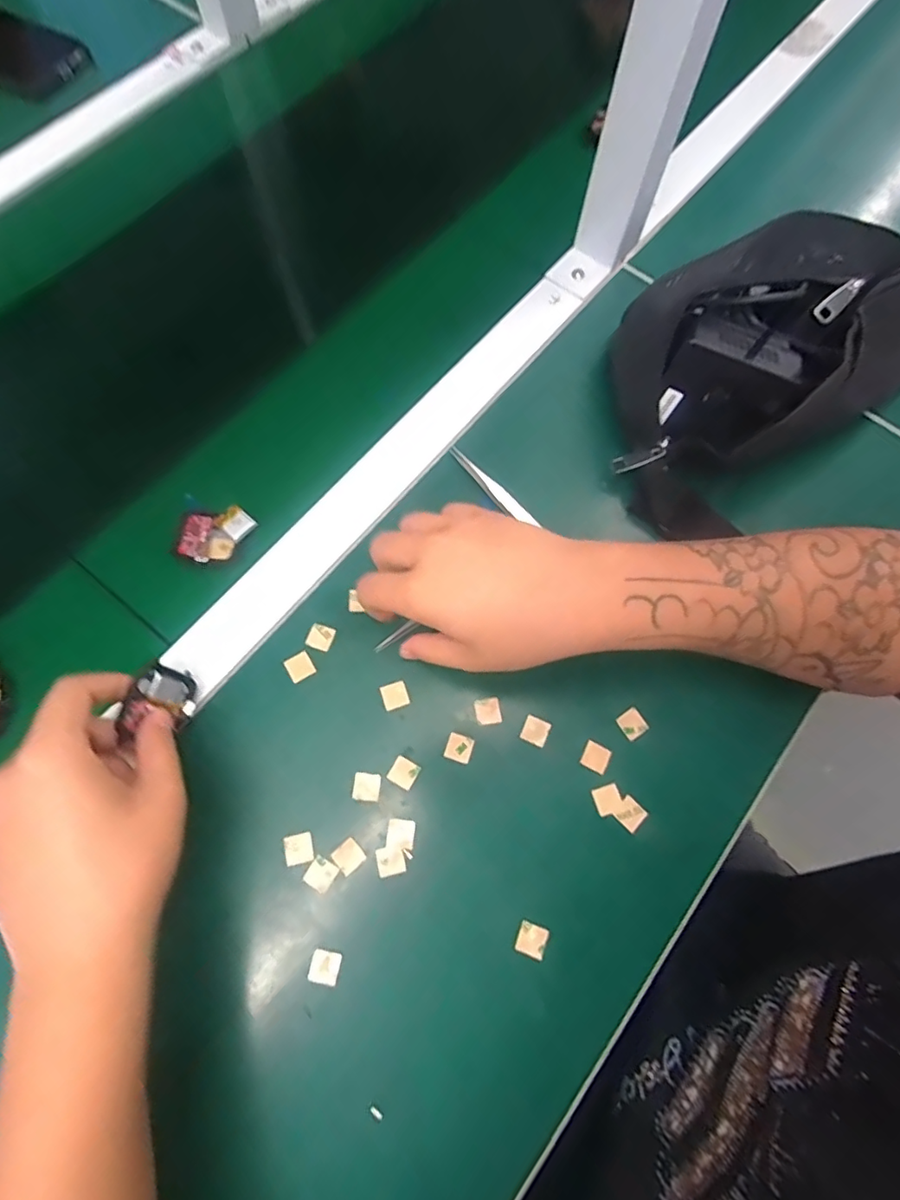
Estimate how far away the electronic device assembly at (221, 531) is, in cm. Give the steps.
Endpoints: (176, 540), (257, 527)
Real size ≈ 5.4 cm
Size in pixels = √((257 − 176)² + (540 − 527)²) = 82 px
Focal length ≈ 560 px
Depth = focal length × real size / size in pixels = 560 × 5.4 / 82 = 36.9 cm
